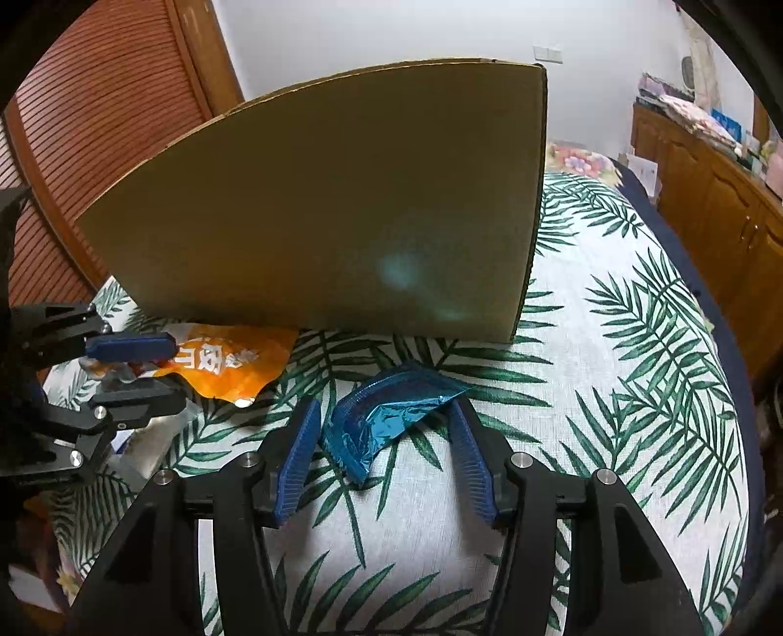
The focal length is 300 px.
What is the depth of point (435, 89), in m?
0.060
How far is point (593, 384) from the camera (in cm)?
11.7
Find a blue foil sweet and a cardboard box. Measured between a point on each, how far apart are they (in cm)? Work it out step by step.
Blue foil sweet: at (392, 400), depth ≈ 12.3 cm
Cardboard box: at (373, 199), depth ≈ 9.3 cm
Difference in the image plane ≈ 7.3 cm
Depth difference = 12.3 - 9.3 = 3.0 cm
Straight-line distance = sqrt(difference in the image plane^2 + depth difference^2) = sqrt(7.3^2 + 3.0^2) = 7.9 cm
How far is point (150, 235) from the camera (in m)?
0.125
